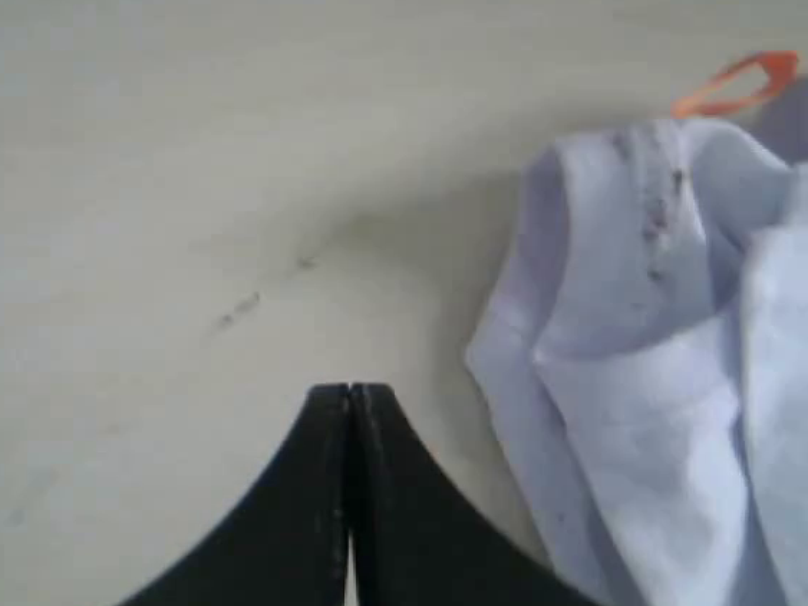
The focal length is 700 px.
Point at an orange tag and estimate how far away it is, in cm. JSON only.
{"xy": [781, 63], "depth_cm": 23.3}
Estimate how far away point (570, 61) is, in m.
0.239
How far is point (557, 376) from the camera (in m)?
0.183
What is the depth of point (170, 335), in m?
0.213
